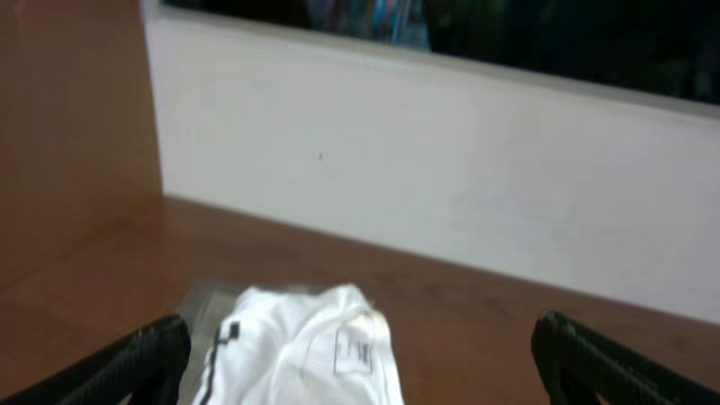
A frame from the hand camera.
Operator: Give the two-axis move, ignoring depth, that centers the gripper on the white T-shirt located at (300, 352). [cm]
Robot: left 6.7, down 25.0
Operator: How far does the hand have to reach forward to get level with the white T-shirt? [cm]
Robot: 21.4
